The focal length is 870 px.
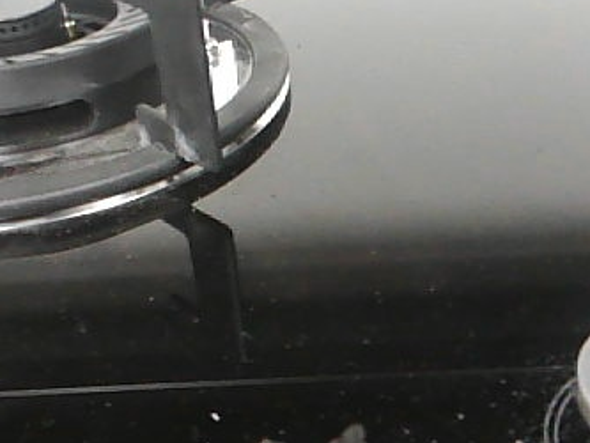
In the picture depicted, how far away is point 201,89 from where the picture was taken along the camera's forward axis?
23.6cm

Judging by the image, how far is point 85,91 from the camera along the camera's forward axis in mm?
279

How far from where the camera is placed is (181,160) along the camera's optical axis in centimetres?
25.9

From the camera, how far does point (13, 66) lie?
0.886 ft

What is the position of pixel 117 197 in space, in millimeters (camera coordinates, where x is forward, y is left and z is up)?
(251, 51, 7)

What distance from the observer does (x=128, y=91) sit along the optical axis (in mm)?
286

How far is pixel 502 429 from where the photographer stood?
0.167 meters

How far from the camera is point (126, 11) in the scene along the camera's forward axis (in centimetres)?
30.4

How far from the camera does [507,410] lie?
0.564 ft

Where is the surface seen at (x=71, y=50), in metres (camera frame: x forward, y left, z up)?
(0.275, 0.069, 0.053)

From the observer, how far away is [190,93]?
0.240m
